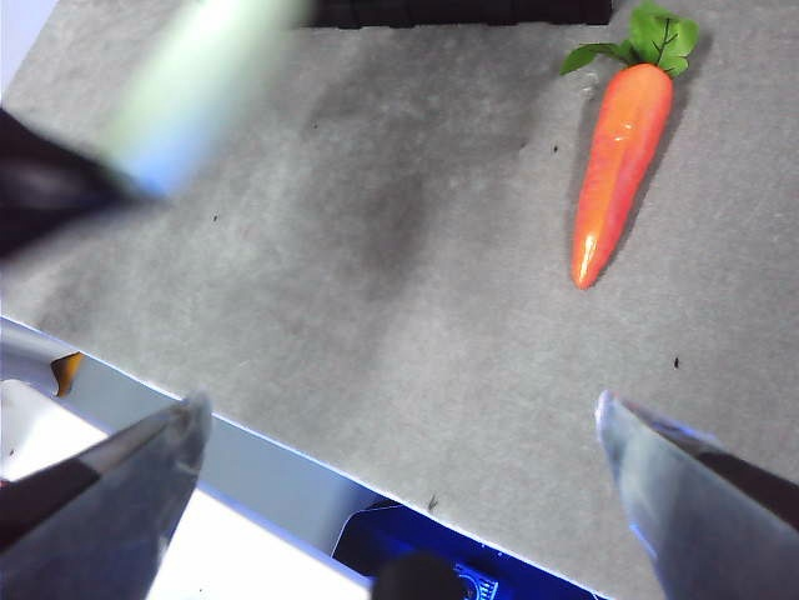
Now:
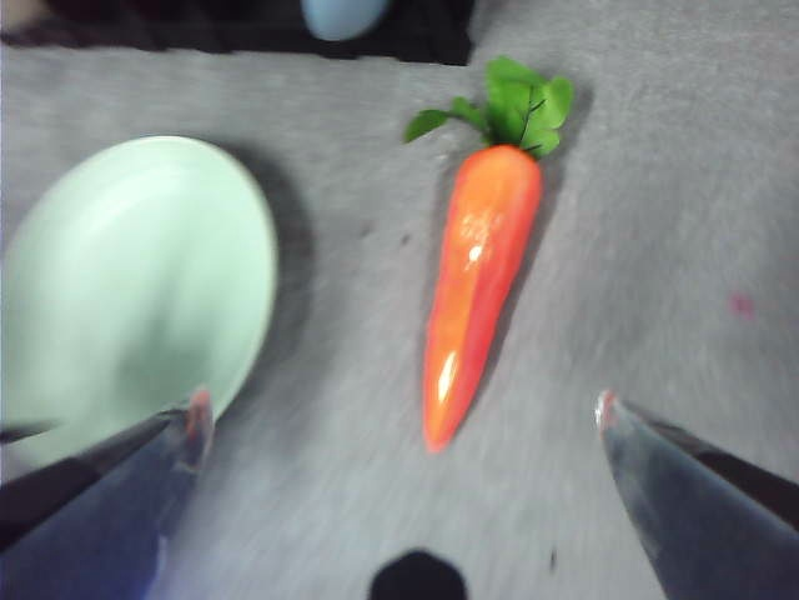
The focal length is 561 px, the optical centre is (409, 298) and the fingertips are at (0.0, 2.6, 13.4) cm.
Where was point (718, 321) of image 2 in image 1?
out of view
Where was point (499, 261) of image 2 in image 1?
[638, 146]
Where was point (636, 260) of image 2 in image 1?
[747, 153]
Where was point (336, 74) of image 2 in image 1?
[499, 36]
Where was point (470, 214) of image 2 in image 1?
[616, 111]
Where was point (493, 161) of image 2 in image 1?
[636, 74]
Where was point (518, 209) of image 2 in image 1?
[655, 108]
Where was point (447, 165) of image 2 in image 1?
[591, 94]
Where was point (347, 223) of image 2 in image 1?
[507, 140]
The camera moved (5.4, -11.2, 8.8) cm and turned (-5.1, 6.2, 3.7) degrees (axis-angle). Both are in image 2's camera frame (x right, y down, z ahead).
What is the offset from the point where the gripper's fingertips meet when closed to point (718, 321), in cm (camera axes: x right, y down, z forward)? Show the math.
In image 1: out of view, so can't triangulate
Depth by eye ≈ 24.5 cm
Right of the camera = (x - centre x) · depth / focal length = (718 - 409) · 24.5 / 561 = 13.5 cm
Down from the camera = (y - centre y) · depth / focal length = (321 - 298) · 24.5 / 561 = 1.0 cm
From the fingertips = (right, down, depth) - fingertips = (13.5, 1.0, 24.5) - (0.0, 2.6, 13.4) = (13.5, -1.6, 11.1) cm
Would the fingertips close on that exact spot? no
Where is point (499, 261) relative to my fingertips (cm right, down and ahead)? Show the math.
In image 1: (638, 146)
Lens distortion: small
Corrected for the turn = (638, 146) rotated by (5.1, -6.2, -3.7) degrees = (564, 85)
Disparity in y = 85 - 261 = -176 px
Pixels from centre = 85 - 298 = -213 px
Depth = (focal length · move down - pixels from centre · move ahead) / disparity = (561 · (-11.2) - (-213) · 8.8) / (-176) = (-6283.2 - (-1874.4)) / (-176) = -4408.8 / (-176) = 25.1 cm
Right of the camera = (x - centre x) · depth / focal length = (499 - 409) · 25.1 / 561 = 4.0 cm
Down from the camera = (y - centre y) · depth / focal length = (261 - 298) · 25.1 / 561 = -1.7 cm
From the fingertips = (right, down, depth) - fingertips = (4.0, -1.7, 25.1) - (0.0, 2.6, 13.4) = (4.0, -4.3, 11.7) cm
Would the fingertips close on that exact spot? no
